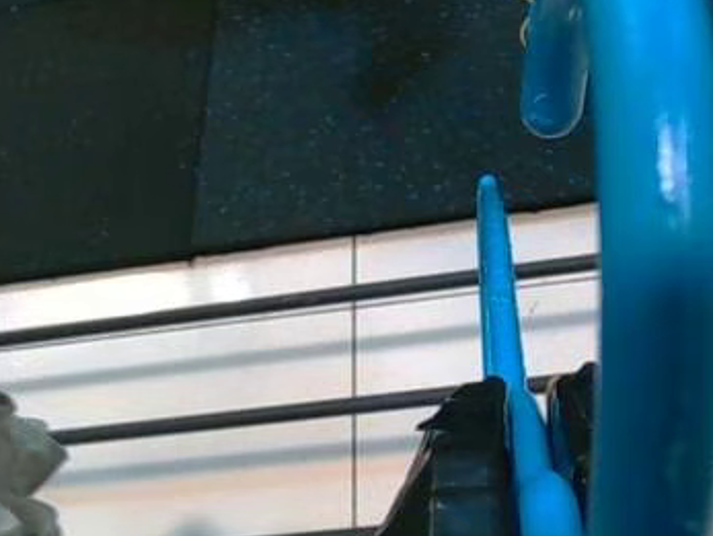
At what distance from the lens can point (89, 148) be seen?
1.032 m

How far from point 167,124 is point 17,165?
190 mm

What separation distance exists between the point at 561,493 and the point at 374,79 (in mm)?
936

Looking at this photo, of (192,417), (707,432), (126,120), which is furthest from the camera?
(126,120)

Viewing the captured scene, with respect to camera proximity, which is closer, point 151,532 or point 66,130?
point 151,532

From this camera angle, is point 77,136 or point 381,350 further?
point 77,136

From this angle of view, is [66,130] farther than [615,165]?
Yes

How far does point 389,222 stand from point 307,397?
202 millimetres

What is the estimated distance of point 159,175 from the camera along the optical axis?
0.985 metres

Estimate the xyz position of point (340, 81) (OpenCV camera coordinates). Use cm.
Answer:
(-1.7, -21.6, 98.7)

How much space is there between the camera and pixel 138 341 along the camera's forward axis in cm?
89.5

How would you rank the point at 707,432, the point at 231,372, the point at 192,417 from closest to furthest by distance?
the point at 707,432, the point at 192,417, the point at 231,372

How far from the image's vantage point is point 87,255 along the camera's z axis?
0.955 meters

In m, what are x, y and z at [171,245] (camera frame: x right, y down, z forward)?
(-0.199, -0.023, 0.934)

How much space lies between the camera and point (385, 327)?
830mm

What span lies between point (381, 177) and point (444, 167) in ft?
0.229

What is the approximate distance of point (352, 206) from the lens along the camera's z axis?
0.898m

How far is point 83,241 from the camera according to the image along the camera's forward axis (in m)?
0.967

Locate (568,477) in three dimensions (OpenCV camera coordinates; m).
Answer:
(0.019, 0.019, 0.073)

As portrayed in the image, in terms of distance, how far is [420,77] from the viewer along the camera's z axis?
0.959 meters

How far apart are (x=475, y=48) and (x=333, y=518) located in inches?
21.53

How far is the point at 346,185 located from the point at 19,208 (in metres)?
0.393

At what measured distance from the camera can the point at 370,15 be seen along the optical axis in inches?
40.35
